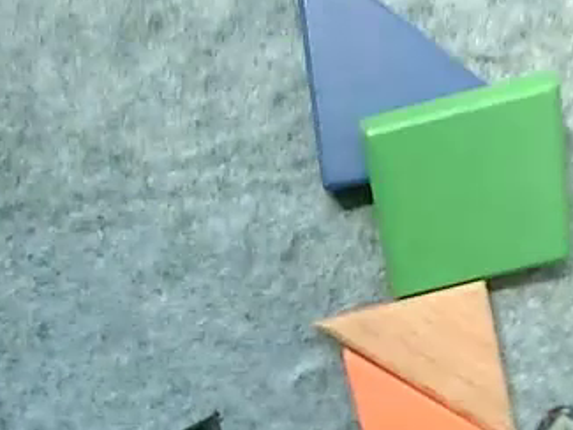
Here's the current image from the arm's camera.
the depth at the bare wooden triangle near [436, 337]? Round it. Approx. 6 in
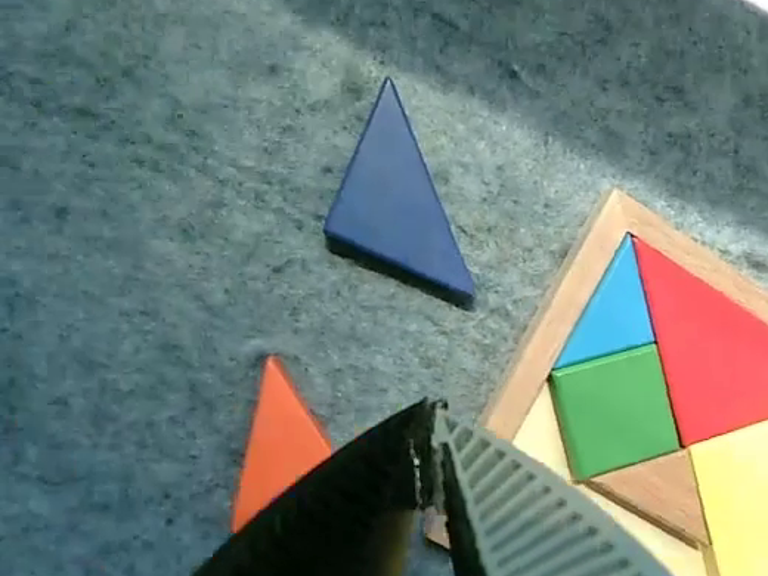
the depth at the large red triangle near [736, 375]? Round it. Approx. 8 in
